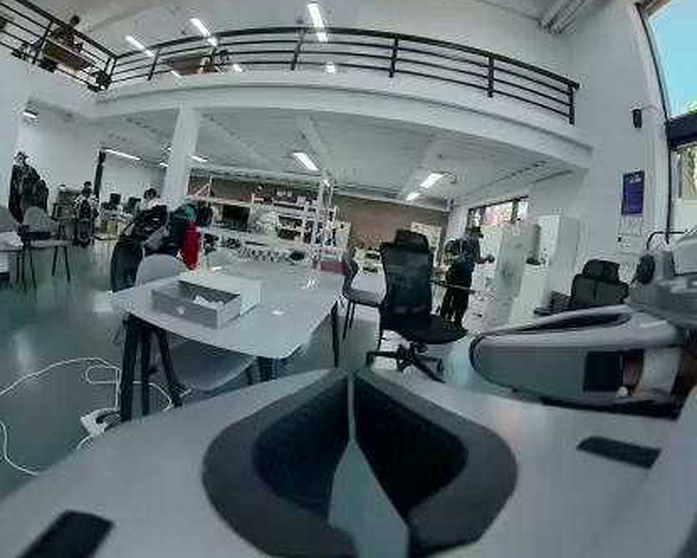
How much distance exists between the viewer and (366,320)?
10.291 ft

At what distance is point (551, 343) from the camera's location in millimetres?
102

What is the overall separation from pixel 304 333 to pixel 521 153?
3.522 meters

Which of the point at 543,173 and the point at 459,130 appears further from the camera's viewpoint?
the point at 543,173

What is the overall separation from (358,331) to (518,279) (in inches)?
95.45

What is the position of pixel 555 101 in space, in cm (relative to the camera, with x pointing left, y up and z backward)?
(-286.1, 233.6, -239.0)

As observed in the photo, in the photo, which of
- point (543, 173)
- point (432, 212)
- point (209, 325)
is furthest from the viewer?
point (432, 212)

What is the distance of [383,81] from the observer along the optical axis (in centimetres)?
231.6

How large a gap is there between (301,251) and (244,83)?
2250 mm

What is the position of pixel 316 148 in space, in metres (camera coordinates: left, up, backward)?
(0.585, 2.365, -4.219)

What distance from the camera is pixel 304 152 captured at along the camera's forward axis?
4154mm

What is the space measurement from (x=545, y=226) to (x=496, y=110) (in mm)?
1694

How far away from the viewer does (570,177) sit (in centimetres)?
271.1

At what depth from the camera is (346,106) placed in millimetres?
2471

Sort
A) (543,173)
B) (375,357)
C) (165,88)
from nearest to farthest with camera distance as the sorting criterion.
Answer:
(375,357)
(165,88)
(543,173)

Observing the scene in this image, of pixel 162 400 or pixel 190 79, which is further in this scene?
pixel 190 79

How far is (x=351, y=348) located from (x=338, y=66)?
3.284 meters

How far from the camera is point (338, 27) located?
91.97 inches

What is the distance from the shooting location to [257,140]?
437.2cm

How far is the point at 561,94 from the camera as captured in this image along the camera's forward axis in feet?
7.711

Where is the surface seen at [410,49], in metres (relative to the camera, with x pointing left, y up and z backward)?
(-0.808, 2.886, -2.416)

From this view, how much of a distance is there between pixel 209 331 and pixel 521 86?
414.8cm

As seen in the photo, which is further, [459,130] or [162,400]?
[459,130]
